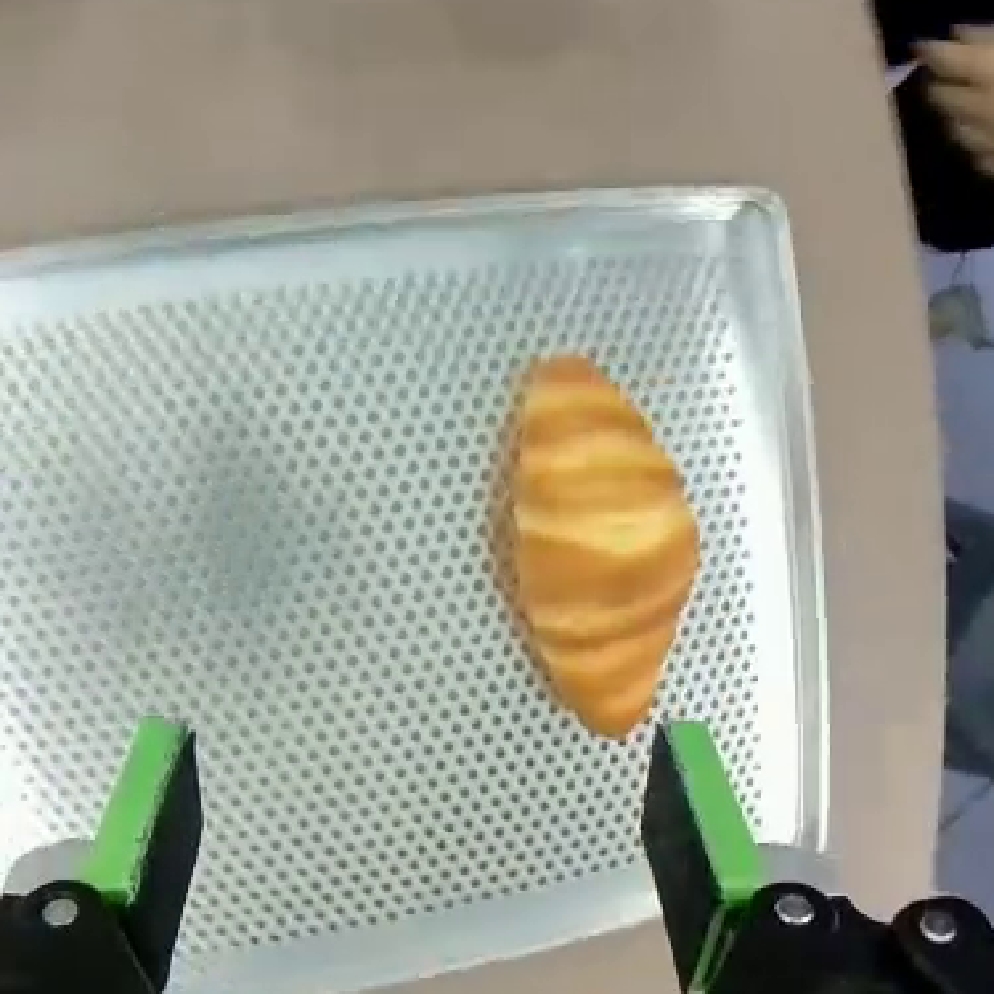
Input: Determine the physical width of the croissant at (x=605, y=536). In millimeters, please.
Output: approx. 68 millimeters
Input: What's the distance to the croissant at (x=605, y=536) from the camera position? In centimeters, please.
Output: approx. 32.4 centimeters
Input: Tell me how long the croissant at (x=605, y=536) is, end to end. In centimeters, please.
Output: approx. 13.4 centimeters
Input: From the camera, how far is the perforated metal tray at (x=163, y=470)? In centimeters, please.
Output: approx. 34.0 centimeters
